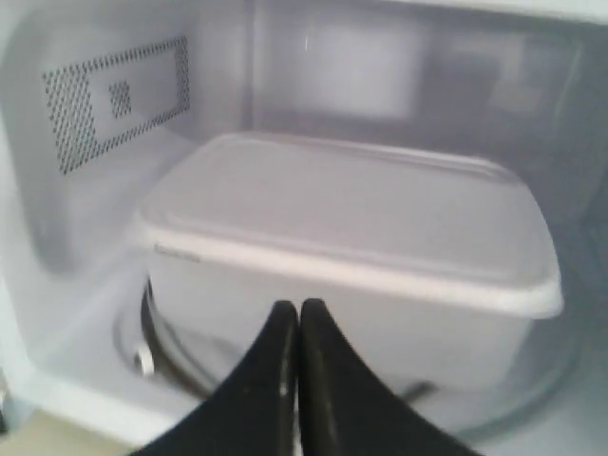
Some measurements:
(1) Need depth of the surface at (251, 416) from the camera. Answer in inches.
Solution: Roughly 2.7 inches.
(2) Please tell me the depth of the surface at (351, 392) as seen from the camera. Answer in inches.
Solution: Roughly 3.0 inches from the viewpoint.
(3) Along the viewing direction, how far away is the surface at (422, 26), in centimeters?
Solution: Around 35.9 centimeters.
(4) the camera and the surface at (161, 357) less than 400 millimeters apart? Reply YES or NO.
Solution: YES
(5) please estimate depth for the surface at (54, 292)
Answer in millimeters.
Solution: 235 millimeters, roughly.
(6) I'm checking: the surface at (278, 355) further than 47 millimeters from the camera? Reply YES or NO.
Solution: YES
